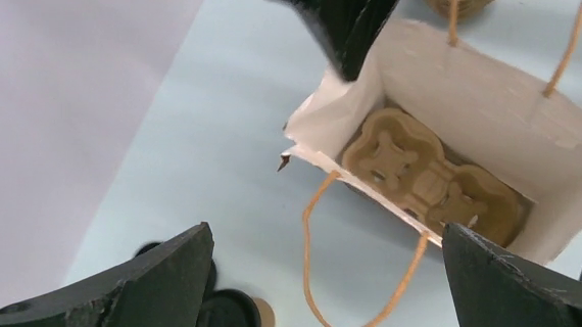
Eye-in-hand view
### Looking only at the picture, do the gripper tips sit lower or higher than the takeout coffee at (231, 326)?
higher

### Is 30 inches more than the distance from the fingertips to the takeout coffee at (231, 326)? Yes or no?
yes

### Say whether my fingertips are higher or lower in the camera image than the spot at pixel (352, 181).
lower

